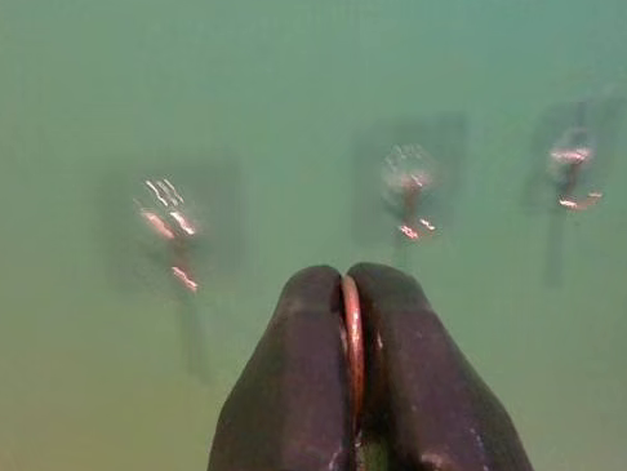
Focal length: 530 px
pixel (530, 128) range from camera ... 23.9 centimeters
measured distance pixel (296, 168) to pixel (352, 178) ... 2.6 centimeters
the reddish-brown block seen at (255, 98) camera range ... No reddish-brown block in this image
